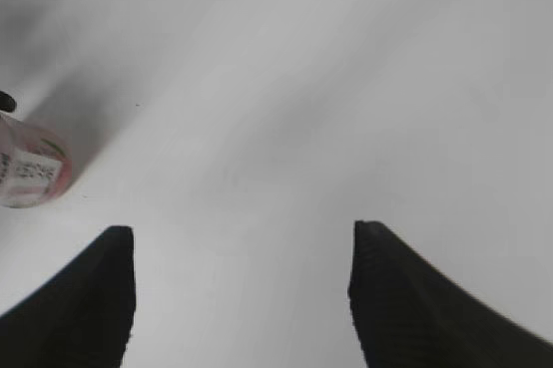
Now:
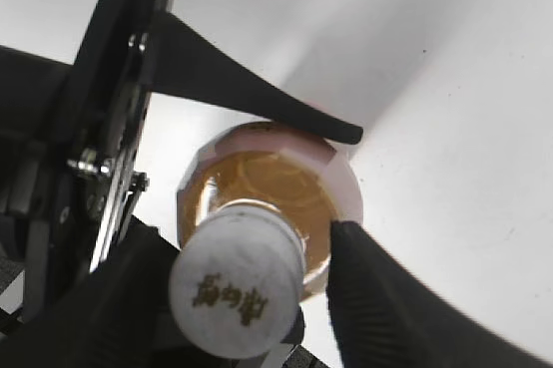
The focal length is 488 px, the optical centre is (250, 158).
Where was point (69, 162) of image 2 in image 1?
out of view
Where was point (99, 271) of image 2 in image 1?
on the gripper
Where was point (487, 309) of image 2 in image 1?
[178, 307]
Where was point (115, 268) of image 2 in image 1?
on the gripper
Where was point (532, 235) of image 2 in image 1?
[211, 247]
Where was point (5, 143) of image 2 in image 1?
out of view
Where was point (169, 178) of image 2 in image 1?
out of view
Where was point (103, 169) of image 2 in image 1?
out of view
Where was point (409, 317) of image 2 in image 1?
on the gripper
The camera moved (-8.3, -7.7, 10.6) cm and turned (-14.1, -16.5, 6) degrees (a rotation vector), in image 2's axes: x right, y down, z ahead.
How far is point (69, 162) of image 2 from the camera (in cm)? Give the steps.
Same point in image 1: out of view, so can't triangulate
Depth ≈ 13.7 cm
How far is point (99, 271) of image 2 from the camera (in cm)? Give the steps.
Same point in image 1: it moves with the camera, so can't triangulate
Depth ≈ 9.3 cm
